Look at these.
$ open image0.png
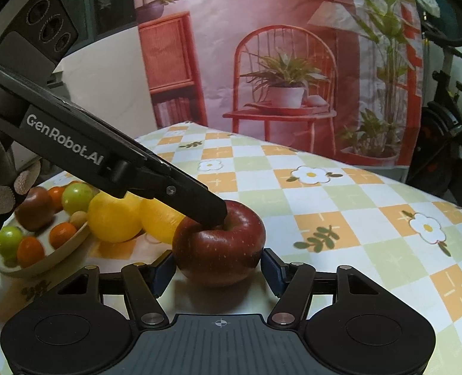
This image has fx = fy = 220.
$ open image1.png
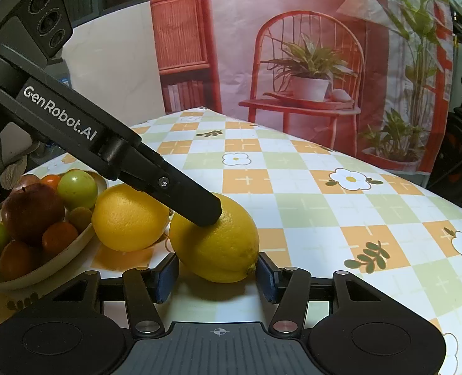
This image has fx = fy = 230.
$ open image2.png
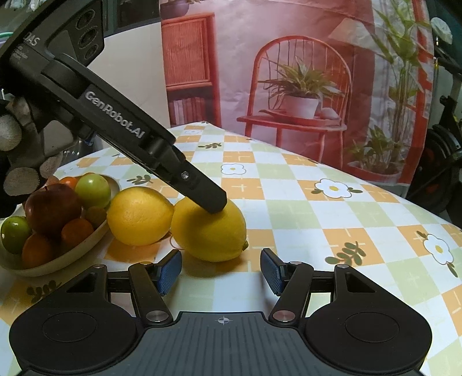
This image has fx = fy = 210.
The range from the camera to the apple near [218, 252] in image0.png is 11.5 cm.
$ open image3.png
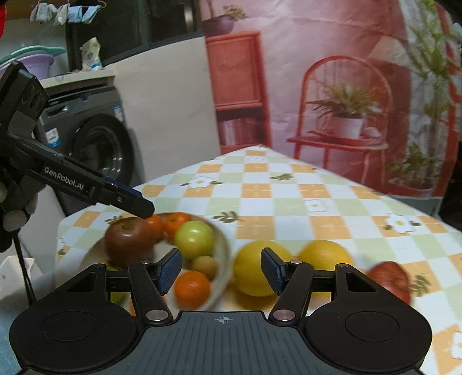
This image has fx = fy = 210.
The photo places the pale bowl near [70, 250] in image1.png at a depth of 15.0 cm.
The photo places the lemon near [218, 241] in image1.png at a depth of 12.0 cm.
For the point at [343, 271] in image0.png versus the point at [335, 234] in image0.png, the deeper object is the point at [335, 234] in image0.png.
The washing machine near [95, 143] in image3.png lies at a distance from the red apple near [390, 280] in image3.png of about 129.5 cm.
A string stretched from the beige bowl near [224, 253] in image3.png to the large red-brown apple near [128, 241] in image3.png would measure 10.8 cm.
